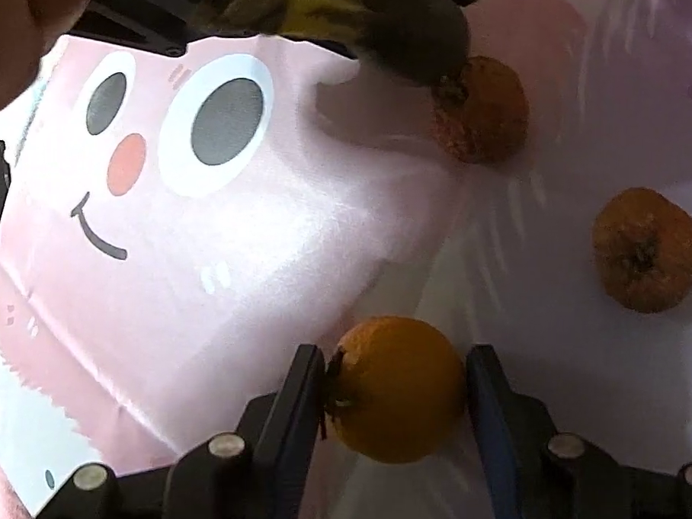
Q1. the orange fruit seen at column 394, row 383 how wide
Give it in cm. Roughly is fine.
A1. Something like 4 centimeters.

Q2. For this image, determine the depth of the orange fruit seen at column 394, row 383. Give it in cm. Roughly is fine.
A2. It's roughly 11 centimeters from the lens.

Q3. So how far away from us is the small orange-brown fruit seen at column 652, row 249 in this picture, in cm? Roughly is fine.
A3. 10 centimeters from the camera.

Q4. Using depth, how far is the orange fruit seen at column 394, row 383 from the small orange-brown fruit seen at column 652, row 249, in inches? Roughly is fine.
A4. Estimated: 3 inches.

